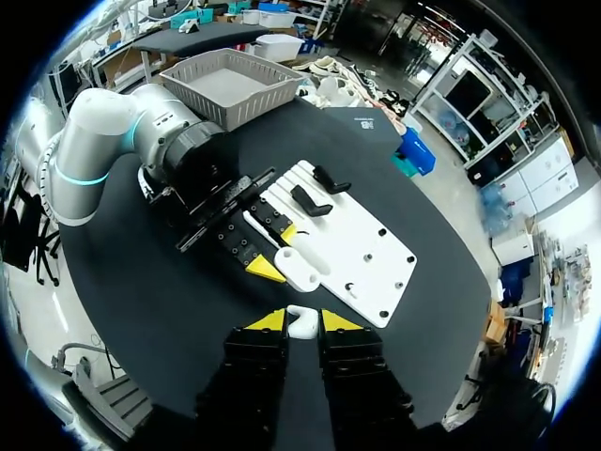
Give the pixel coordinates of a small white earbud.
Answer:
[302, 325]

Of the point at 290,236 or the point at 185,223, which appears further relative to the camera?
the point at 185,223

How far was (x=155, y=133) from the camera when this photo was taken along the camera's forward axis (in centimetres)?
15.4

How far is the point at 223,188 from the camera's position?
191mm

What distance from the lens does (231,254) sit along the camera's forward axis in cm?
17.8

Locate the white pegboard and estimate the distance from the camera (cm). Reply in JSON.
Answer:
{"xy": [362, 255], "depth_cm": 32.1}

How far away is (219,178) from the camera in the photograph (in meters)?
0.17

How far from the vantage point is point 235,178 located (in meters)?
0.20

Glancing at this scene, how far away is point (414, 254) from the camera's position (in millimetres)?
361

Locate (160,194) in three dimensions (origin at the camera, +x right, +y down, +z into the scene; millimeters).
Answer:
(-163, -47, 177)

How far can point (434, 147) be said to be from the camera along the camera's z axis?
201.7cm

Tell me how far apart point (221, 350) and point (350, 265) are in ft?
0.78

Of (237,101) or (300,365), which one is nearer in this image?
(300,365)

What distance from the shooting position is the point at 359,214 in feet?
1.13

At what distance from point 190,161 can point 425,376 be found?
515 mm

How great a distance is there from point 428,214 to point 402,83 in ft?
12.83

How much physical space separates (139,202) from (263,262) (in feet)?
0.93

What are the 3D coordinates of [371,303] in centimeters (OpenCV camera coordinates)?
(10.9, 10.9, 29.8)

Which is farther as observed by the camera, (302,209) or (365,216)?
(365,216)
